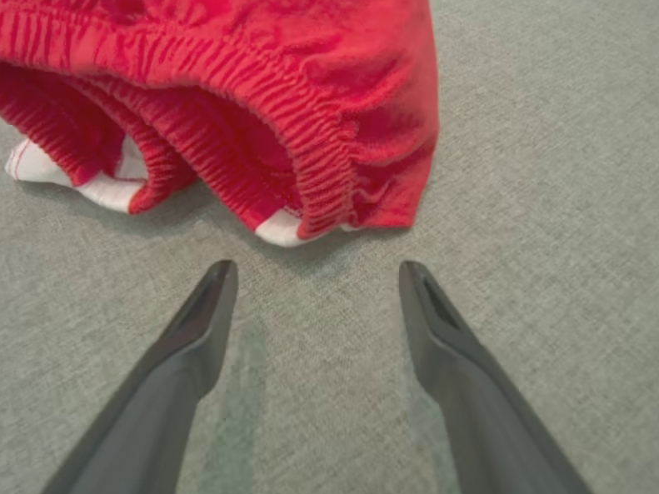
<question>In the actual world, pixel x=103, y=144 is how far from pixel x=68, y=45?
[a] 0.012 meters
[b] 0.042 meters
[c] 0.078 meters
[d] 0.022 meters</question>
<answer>b</answer>
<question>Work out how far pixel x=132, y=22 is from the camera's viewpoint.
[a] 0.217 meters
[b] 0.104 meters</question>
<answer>b</answer>
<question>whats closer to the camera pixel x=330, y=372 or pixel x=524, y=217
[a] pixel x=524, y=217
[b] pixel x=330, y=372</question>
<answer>b</answer>
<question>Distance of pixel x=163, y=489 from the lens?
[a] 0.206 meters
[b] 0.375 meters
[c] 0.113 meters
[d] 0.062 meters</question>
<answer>d</answer>
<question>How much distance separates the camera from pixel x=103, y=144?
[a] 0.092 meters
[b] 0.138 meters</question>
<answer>b</answer>
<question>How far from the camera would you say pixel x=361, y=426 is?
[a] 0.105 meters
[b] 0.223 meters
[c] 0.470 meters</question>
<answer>a</answer>
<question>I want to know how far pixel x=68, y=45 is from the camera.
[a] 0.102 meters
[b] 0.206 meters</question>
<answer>a</answer>
